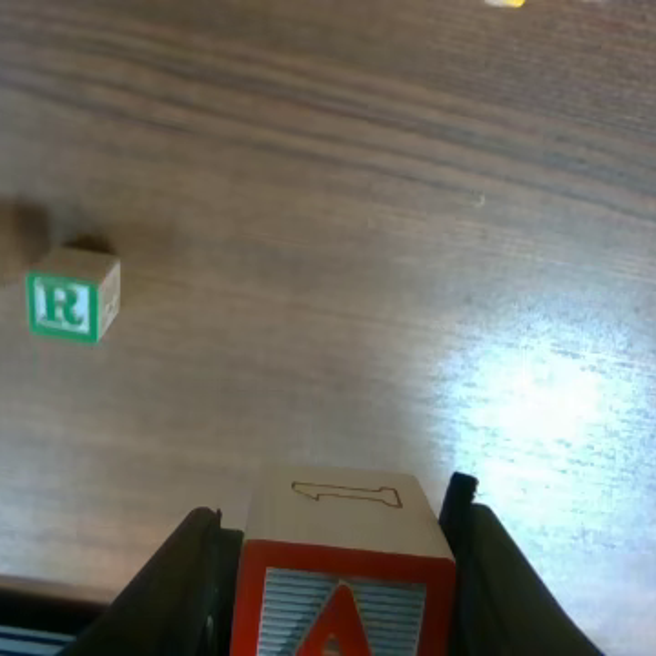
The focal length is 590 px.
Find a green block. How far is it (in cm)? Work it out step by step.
Location: (61, 297)
Endpoints: (27, 302), (100, 312)
Size in the image = √((100 - 27)² + (312 - 302)²) = 74 px
Real size ≈ 3.1 cm
Distance from the camera = focal length × real size / size in the image = 590 × 3.1 / 74 = 24.7 cm
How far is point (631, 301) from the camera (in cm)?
27.5
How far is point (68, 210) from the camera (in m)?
0.262
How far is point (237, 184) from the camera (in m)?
0.254
